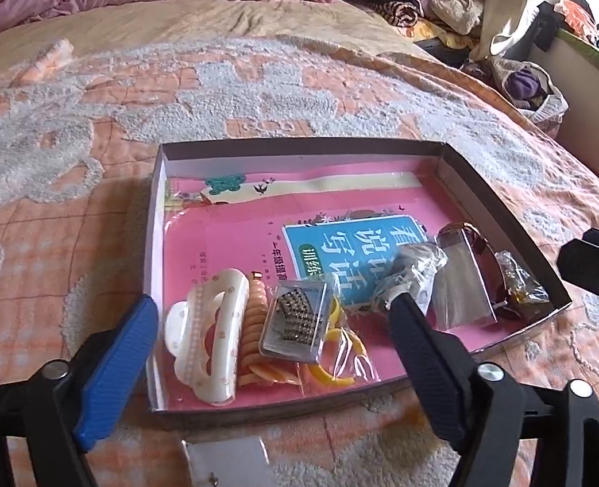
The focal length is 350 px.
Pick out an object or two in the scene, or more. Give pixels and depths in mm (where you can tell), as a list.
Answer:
- small clear case (292, 324)
- shallow box (510, 217): 289 mm

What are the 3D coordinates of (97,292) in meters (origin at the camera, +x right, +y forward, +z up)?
(-0.138, 0.215, -0.037)

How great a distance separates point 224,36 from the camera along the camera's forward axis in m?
0.68

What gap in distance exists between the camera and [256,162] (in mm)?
320

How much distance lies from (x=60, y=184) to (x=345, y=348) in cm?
29.1

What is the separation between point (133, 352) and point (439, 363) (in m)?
0.08

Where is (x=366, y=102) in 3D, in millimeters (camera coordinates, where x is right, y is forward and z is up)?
(104, 500, 211)

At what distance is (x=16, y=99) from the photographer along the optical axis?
0.38 m

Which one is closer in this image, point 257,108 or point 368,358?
point 368,358

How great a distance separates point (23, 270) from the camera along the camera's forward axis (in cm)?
21.0

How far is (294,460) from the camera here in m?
0.17

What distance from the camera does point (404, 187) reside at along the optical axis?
0.35 meters

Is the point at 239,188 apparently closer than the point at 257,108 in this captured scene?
Yes

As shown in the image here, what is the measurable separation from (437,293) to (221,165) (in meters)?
0.21

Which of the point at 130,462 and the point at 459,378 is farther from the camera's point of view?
the point at 130,462

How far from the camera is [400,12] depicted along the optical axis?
1.30m

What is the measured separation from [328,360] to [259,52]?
23.63 inches

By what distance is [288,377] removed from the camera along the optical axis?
7.38 inches
